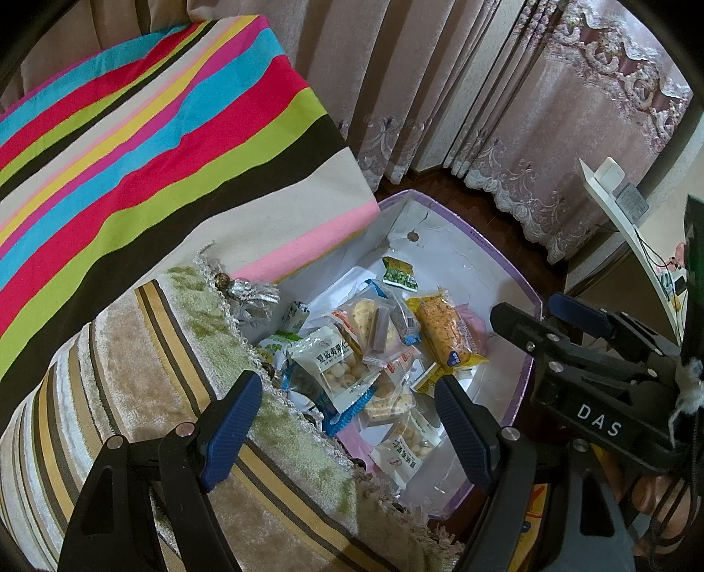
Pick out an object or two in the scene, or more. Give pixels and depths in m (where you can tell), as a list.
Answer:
- striped colourful cloth (145, 154): 0.230 m
- macadamia packet (337, 365)
- yellow cracker packet (445, 328): 0.309 m
- green pea packet (401, 273)

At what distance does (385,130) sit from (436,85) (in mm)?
278

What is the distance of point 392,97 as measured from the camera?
0.685 metres

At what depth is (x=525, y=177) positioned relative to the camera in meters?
1.089

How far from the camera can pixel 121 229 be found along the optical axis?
0.606 ft

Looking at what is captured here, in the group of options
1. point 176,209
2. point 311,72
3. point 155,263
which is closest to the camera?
point 155,263

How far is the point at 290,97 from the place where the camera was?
0.240 m

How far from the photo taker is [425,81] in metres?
0.677

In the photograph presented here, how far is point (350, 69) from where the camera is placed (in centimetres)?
51.6

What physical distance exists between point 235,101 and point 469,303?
412mm

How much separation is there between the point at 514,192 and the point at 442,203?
0.432 m

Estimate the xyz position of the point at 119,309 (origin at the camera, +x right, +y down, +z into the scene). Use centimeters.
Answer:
(-12.8, 0.4, 11.2)

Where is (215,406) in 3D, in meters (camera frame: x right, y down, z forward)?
(-0.046, 0.035, 0.080)

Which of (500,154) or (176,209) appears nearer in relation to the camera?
(176,209)

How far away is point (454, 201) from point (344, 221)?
1288mm

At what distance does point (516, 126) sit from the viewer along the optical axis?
94.2 centimetres

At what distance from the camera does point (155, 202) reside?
0.208 meters

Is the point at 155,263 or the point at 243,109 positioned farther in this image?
the point at 243,109
